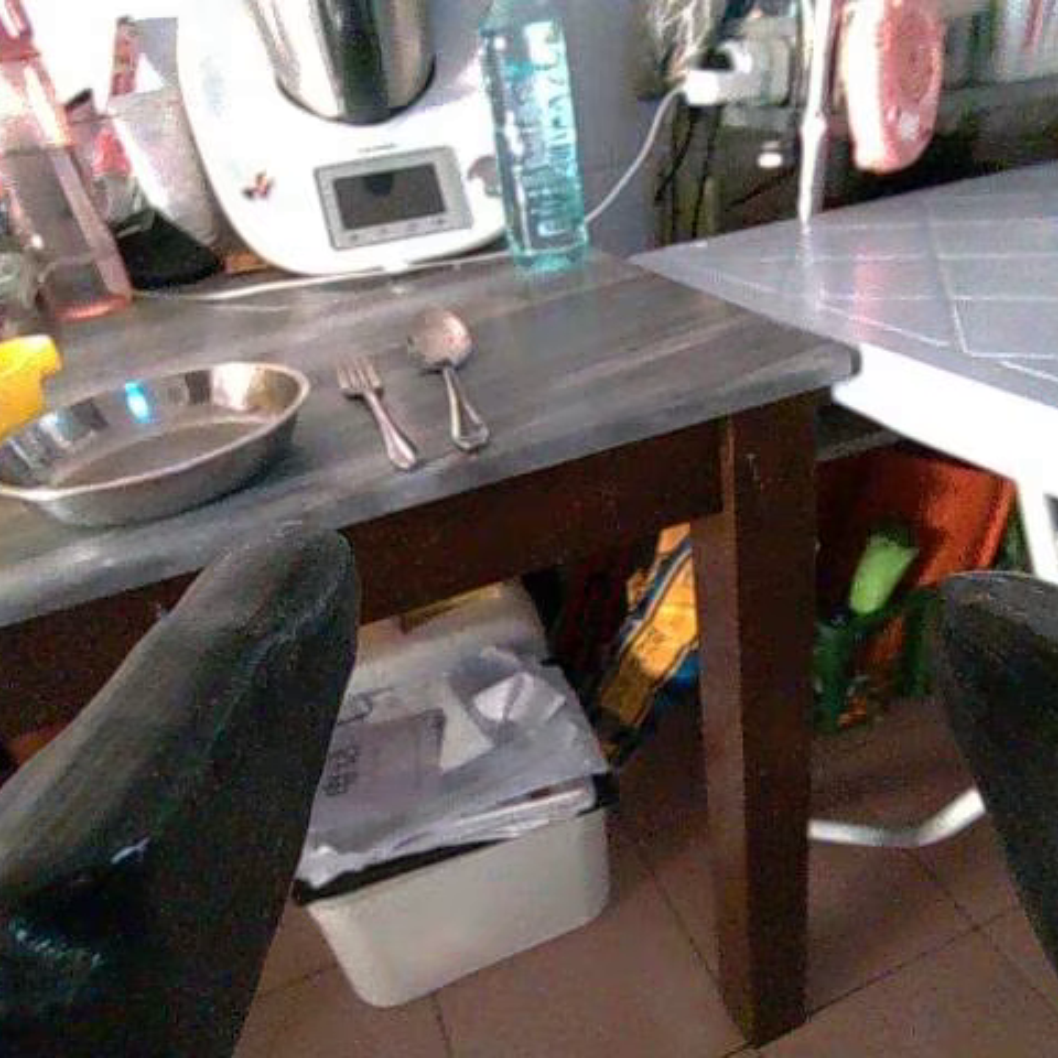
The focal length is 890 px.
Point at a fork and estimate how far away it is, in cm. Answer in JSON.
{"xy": [355, 375], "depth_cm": 55.2}
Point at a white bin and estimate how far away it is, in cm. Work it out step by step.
Location: (404, 935)
Edges: (337, 958), (607, 871)
Size in the image = √((607 - 337)² + (958 - 871)²) = 284 px
Actual size ≈ 29.1 cm
Distance = focal length × actual size / size in the image = 890 × 29.1 / 284 = 91.2 cm
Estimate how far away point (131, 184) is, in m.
0.876
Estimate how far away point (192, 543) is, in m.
0.408
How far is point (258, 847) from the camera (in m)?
0.074
